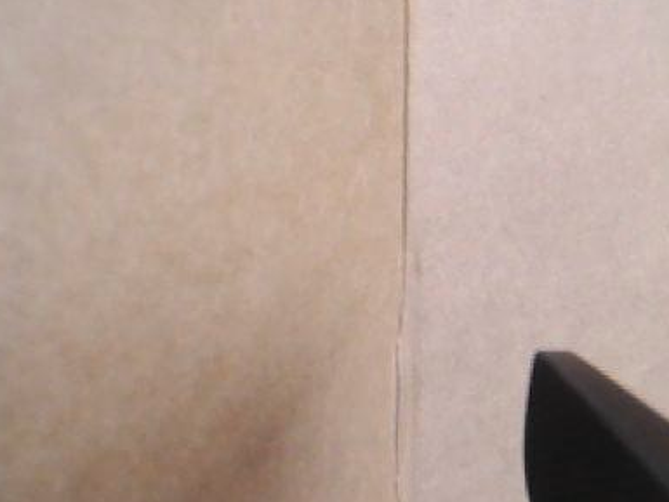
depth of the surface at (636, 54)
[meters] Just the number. 0.190
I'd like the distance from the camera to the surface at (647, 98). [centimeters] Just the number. 19.5
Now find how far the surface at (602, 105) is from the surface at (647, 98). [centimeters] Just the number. 1.3
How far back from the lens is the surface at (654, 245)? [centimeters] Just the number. 20.9
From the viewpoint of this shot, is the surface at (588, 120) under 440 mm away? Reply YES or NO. YES
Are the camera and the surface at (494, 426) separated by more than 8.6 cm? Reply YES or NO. YES
